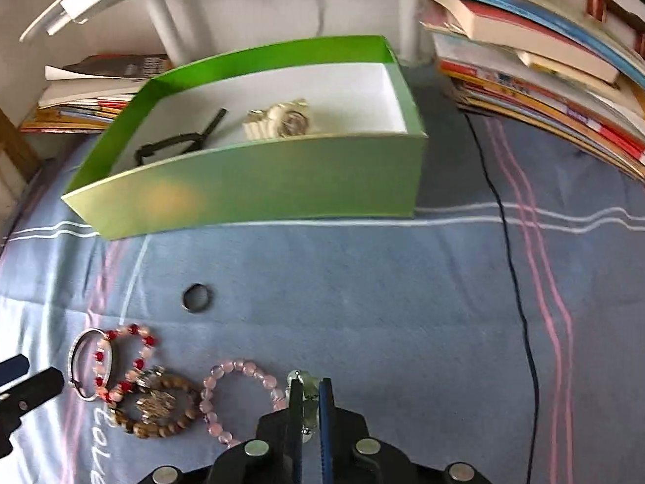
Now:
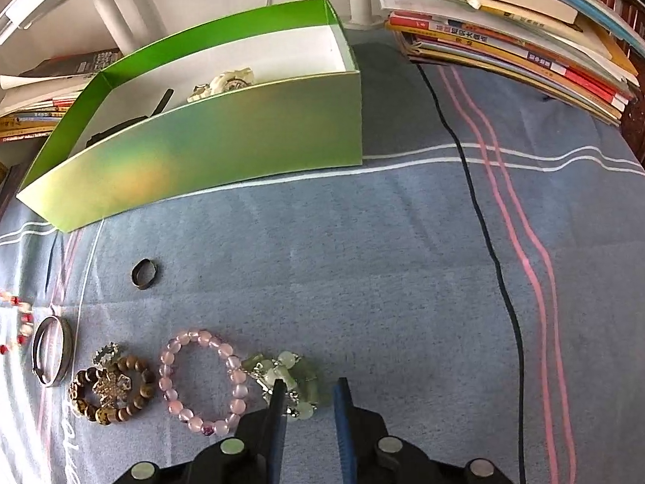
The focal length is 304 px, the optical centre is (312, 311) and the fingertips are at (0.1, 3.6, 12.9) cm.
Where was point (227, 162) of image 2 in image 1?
[283, 200]
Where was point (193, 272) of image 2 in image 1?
[247, 304]
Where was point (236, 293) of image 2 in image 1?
[290, 330]
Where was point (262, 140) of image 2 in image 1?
[322, 185]
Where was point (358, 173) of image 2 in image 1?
[408, 225]
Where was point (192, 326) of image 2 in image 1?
[240, 357]
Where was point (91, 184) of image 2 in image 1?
[140, 201]
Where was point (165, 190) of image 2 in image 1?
[218, 216]
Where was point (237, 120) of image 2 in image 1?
[296, 165]
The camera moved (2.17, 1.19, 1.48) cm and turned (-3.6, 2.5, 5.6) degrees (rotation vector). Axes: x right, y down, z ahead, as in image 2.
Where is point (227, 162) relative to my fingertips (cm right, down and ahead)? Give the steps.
Same point in image 1: (283, 200)
Lens distortion: too large to triangulate
Depth ≈ 17.2 cm
Right of the camera ≈ -5.4 cm
Down from the camera ≈ -9.6 cm
From the fingertips = (right, down, depth) - fingertips = (-5.4, -9.6, 17.2) - (0.1, 3.6, 12.9) = (-5.5, -13.2, 4.3) cm
Between the fingers? no
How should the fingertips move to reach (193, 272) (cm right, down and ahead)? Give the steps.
Same point in image 1: (247, 304)
Lens distortion: too large to triangulate
Depth ≈ 17.6 cm
Right of the camera ≈ -7.3 cm
Down from the camera ≈ -2.4 cm
From the fingertips = (right, down, depth) - fingertips = (-7.3, -2.4, 17.6) - (0.1, 3.6, 12.9) = (-7.4, -6.0, 4.7) cm
Between the fingers? no
